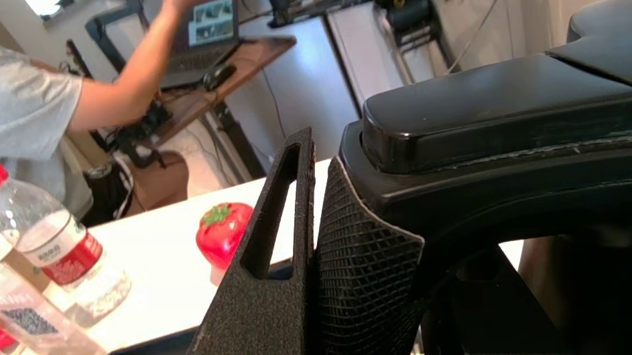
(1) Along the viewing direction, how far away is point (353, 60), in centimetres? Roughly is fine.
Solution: around 175 cm
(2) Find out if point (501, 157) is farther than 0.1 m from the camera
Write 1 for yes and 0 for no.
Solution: 0
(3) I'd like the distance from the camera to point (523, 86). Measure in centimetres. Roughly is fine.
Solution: around 7 cm
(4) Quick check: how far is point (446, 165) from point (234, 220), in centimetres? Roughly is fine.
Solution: around 42 cm
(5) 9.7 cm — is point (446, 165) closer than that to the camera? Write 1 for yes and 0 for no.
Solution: 1
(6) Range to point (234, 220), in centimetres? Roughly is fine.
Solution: around 47 cm
